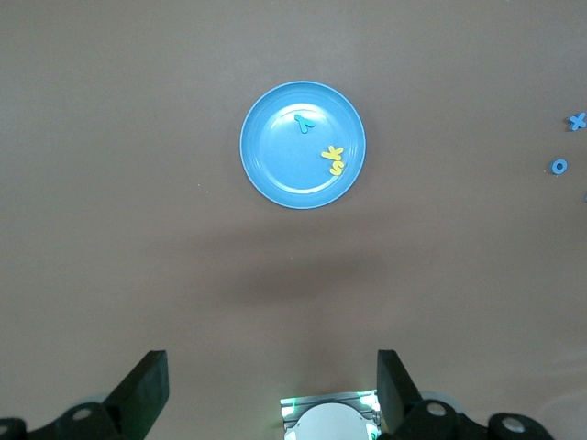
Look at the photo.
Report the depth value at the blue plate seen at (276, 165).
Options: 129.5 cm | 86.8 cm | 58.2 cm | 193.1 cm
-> 58.2 cm
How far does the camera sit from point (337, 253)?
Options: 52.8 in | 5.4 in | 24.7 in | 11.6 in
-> 24.7 in
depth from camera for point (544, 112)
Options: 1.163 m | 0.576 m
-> 0.576 m
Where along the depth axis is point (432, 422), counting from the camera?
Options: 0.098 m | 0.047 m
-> 0.098 m
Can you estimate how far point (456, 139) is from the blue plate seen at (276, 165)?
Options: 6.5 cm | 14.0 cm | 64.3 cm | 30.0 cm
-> 30.0 cm
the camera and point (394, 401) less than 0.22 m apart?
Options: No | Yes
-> Yes
